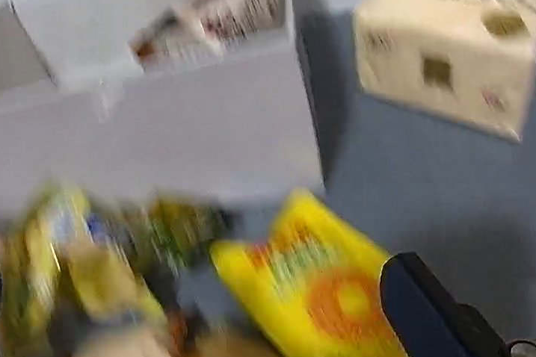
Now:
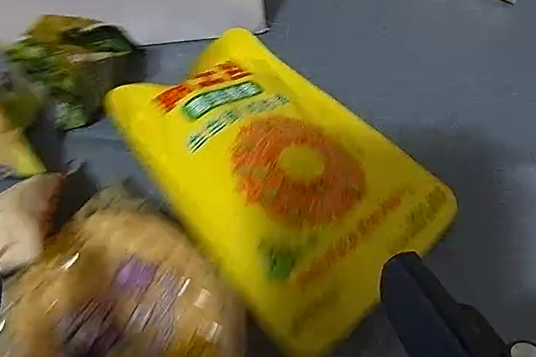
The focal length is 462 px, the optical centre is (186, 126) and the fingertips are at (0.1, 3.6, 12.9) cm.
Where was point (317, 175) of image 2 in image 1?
[365, 308]
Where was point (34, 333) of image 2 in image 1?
out of view
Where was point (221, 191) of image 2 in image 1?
[299, 323]
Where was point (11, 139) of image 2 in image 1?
[141, 291]
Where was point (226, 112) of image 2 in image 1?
[301, 269]
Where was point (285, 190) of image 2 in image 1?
[343, 320]
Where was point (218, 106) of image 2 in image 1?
[295, 264]
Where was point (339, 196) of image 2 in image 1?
[380, 320]
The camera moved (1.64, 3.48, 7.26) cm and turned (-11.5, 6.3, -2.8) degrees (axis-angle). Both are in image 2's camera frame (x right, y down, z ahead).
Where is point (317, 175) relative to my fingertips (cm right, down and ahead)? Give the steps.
Match in image 1: (365, 308)
Lens distortion: too large to triangulate
Depth ≈ 15.1 cm
Right of the camera ≈ 4.4 cm
Down from the camera ≈ 1.7 cm
Offset = (right, down, depth) - fingertips = (4.4, 1.7, 15.1) - (0.1, 3.6, 12.9) = (4.3, -1.9, 2.2) cm
If I closed now, would that point be between the fingertips? no
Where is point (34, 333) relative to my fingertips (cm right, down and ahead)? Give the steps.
Match in image 1: out of view, so can't triangulate
Depth ≈ 14.1 cm
Right of the camera ≈ -5.2 cm
Down from the camera ≈ 7.1 cm
Offset = (right, down, depth) - fingertips = (-5.2, 7.1, 14.1) - (0.1, 3.6, 12.9) = (-5.3, 3.5, 1.2) cm
If I closed now, would that point be between the fingertips? no
